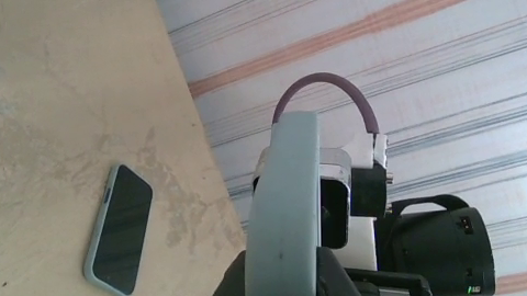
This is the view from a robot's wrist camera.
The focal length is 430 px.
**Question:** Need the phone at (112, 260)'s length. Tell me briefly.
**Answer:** Somewhere around 15 cm.

